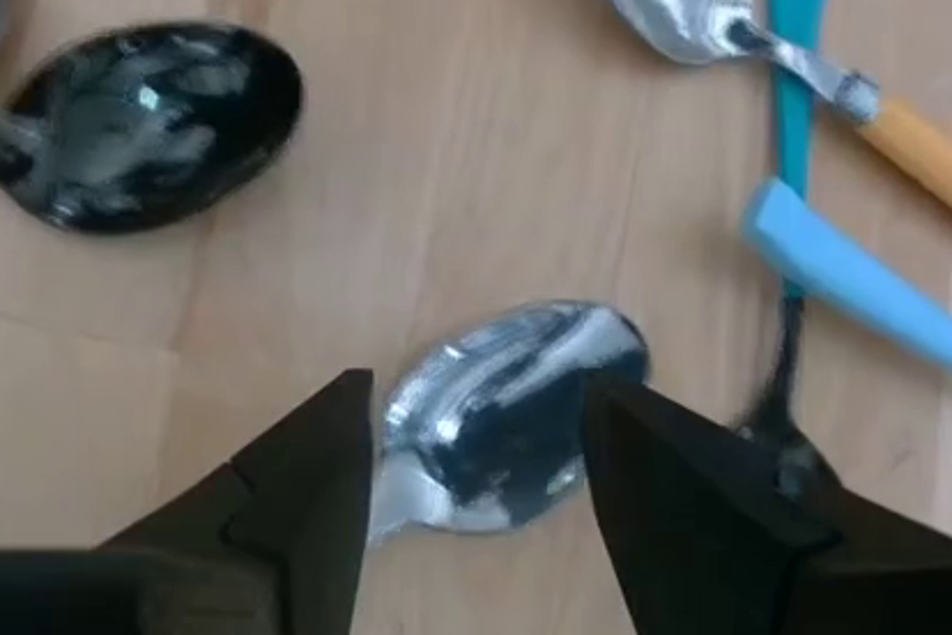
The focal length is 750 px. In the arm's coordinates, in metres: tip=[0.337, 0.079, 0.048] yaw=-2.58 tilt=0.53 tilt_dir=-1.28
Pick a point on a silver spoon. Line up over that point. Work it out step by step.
Silver spoon: pixel (479, 440)
Spot straight below the gripper: (423, 392)
Error right in the picture ≈ 0.012 m
Error up in the picture ≈ -0.010 m
Picture right, in the arm's axes = (cos(yaw), sin(yaw)) = (cos(-2.58), sin(-2.58)) = (-0.846, -0.533)
Picture up, in the arm's axes = (-sin(yaw), cos(yaw)) = (0.533, -0.846)
Move = error right × picture right + error up × picture up = 0.012 × (-0.846, -0.533) + (-0.010) × (0.533, -0.846) = (-0.015, 0.002) m
Goal = tip + move = (0.337, 0.079) + (-0.015, 0.002) = (0.322, 0.081) m
Distance to move = √((-0.015)² + 0.002²) = 0.015 m
Lined up before the move (within 0.02 m)? 0.015 < 0.02, so yes
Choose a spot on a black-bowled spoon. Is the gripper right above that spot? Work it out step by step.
Black-bowled spoon: pixel (148, 123)
Spot straight below the gripper: (423, 392)
Error right in the picture ≈ -0.055 m
Error up in the picture ≈ 0.050 m
Picture right, in the arm's axes = (cos(yaw), sin(yaw)) = (cos(-2.58), sin(-2.58)) = (-0.846, -0.533)
Picture up, in the arm's axes = (-sin(yaw), cos(yaw)) = (0.533, -0.846)
Move = error right × picture right + error up × picture up = -0.055 × (-0.846, -0.533) + 0.050 × (0.533, -0.846) = (0.073, -0.013) m
Goal = tip + move = (0.337, 0.079) + (0.073, -0.013) = (0.410, 0.066) m
Distance to move = √(0.073² + (-0.013)²) = 0.074 m
Lined up (within 0.02 m)? 0.074 ≥ 0.02, so no
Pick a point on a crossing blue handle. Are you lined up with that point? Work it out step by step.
Crossing blue handle: pixel (805, 249)
Spot straight below the gripper: (423, 392)
Error right in the picture ≈ 0.086 m
Error up in the picture ≈ 0.031 m
Picture right, in the arm's axes = (cos(yaw), sin(yaw)) = (cos(-2.58), sin(-2.58)) = (-0.846, -0.533)
Picture up, in the arm's axes = (-sin(yaw), cos(yaw)) = (0.533, -0.846)
Move = error right × picture right + error up × picture up = 0.086 × (-0.846, -0.533) + 0.031 × (0.533, -0.846) = (-0.056, -0.072) m
Goal = tip + move = (0.337, 0.079) + (-0.056, -0.072) = (0.281, 0.007) m
Distance to move = √((-0.056)² + (-0.072)²) = 0.091 m
Lined up (within 0.02 m)? 0.091 ≥ 0.02, so no
